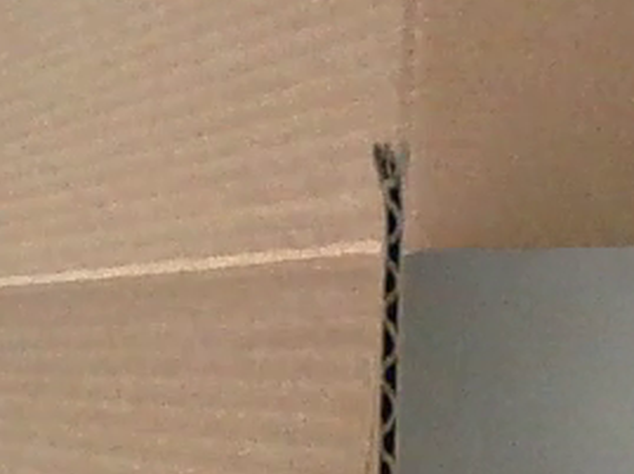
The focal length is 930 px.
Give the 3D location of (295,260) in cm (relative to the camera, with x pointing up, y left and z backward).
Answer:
(-0.3, 0.3, -12.6)

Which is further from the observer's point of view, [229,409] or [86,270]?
[86,270]

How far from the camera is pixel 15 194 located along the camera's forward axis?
178mm

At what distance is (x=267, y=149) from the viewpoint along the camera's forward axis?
0.133m

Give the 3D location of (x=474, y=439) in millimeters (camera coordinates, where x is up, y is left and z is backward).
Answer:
(-44, -34, -198)

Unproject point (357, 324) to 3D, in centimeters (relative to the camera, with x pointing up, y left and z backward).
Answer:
(-1.1, -0.5, -11.7)

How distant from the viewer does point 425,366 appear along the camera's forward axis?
203mm

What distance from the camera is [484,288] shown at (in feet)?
0.652

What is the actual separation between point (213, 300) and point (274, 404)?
2.0 centimetres

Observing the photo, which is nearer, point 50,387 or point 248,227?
point 248,227

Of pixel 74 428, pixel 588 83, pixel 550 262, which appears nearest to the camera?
pixel 588 83

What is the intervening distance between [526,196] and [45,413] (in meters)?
0.095

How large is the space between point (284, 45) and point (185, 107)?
2.3cm

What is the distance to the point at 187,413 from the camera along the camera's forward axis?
0.136 metres

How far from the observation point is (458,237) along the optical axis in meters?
0.106

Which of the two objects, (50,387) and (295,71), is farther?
(50,387)

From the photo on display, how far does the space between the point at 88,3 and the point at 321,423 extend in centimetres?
9.4

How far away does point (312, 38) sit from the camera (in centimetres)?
13.0

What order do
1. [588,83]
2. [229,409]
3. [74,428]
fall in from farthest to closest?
[74,428], [229,409], [588,83]

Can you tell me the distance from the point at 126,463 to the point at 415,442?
8.0 cm

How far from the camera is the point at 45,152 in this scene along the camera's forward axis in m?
0.174

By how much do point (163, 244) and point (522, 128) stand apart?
0.211ft

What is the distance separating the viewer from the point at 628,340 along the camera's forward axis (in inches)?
7.36
